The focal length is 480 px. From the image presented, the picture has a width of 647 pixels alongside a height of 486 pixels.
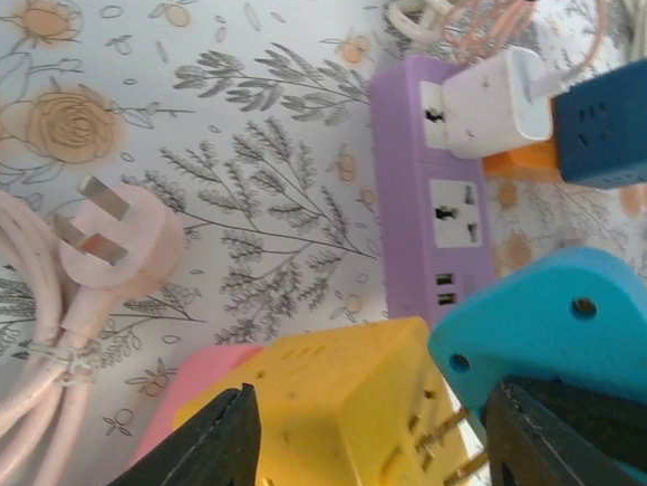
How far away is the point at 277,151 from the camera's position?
0.732 ft

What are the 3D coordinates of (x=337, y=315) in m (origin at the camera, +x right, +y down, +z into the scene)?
(0.007, 0.034, 0.231)

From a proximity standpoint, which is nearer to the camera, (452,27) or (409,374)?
(409,374)

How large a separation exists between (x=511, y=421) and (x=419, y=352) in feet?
0.204

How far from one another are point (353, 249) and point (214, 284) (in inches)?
2.81

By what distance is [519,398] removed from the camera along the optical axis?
0.265 feet

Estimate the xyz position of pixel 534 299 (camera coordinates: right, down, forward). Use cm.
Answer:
(4.9, 1.3, 10.8)

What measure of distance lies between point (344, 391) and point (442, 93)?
0.175m

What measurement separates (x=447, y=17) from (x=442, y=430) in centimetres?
20.4

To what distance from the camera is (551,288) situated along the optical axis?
0.346 ft

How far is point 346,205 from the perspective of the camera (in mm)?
240

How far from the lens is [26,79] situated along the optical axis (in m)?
0.174

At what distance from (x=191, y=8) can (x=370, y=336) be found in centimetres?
15.9

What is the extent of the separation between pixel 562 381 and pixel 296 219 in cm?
14.0

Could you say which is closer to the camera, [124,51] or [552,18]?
[124,51]

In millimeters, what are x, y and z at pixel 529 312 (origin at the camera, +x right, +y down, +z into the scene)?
(49, 16, 110)

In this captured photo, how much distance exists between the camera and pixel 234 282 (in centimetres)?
20.6

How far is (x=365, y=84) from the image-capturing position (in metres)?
0.255

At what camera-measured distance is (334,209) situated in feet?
0.774

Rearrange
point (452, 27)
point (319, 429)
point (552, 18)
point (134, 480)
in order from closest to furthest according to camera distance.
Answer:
point (134, 480) < point (319, 429) < point (452, 27) < point (552, 18)

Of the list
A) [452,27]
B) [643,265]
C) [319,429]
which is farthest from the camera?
[643,265]

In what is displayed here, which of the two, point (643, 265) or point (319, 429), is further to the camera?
point (643, 265)

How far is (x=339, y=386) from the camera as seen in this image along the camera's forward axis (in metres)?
0.119
